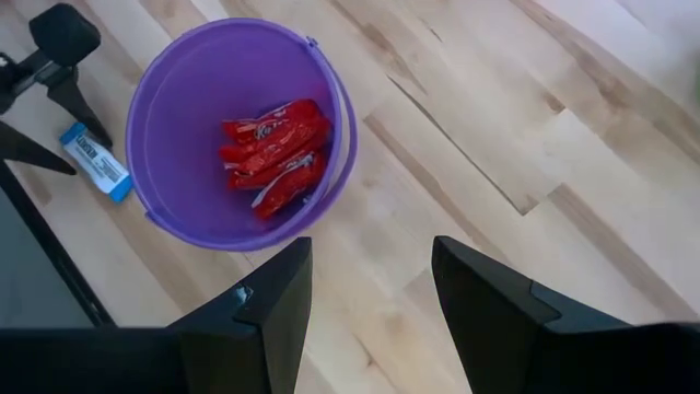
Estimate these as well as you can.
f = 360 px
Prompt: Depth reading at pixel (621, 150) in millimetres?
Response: 284

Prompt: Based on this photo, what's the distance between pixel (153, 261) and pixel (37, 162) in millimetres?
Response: 141

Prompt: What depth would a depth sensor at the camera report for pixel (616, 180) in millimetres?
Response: 284

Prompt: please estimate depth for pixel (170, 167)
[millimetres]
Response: 256

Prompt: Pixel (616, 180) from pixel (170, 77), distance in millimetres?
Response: 347

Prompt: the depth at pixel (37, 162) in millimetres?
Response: 335

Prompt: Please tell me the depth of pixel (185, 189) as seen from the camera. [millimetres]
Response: 263

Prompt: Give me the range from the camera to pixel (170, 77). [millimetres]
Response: 242

